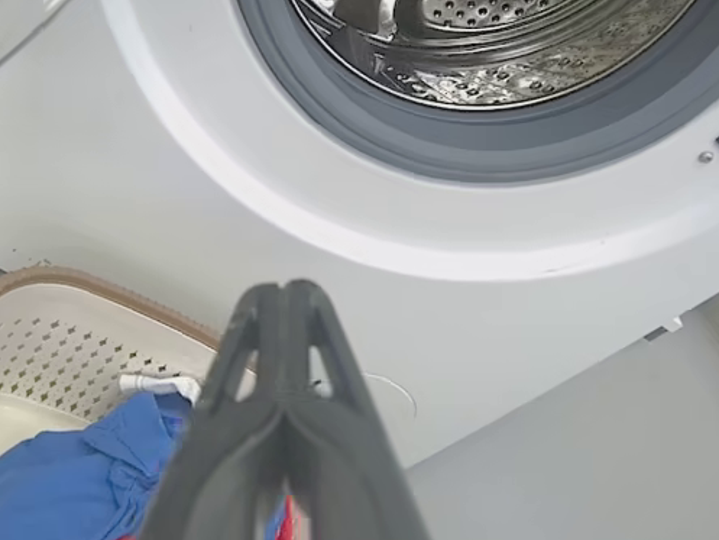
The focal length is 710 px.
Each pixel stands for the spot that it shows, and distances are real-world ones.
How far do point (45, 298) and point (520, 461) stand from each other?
68.9 centimetres

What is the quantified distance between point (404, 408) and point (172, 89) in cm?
37.1

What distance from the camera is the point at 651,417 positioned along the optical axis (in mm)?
1272

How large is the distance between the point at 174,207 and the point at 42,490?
22.1 centimetres

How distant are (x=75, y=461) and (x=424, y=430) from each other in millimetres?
343

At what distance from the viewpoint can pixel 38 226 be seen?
55.6cm

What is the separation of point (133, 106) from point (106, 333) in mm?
177

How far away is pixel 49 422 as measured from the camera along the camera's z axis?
1.884ft

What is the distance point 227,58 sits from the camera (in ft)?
1.528

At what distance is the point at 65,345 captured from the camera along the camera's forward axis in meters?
0.537

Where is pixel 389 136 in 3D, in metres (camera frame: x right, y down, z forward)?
(0.020, -0.094, 0.503)

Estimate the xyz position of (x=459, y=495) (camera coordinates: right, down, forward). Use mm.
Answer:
(116, 269, 854)

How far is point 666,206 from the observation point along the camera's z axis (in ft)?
1.729

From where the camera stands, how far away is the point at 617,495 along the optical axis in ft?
3.506

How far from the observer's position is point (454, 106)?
0.514m

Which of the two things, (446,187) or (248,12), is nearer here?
(248,12)

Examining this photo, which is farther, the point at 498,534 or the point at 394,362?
the point at 498,534

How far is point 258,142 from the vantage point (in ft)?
1.666

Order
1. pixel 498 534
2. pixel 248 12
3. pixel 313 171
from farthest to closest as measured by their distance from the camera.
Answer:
1. pixel 498 534
2. pixel 313 171
3. pixel 248 12

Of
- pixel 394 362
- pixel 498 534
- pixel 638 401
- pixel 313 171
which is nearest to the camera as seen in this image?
pixel 313 171

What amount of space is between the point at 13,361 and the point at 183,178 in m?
0.197

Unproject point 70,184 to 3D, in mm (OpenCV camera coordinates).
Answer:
(-221, -65, 524)
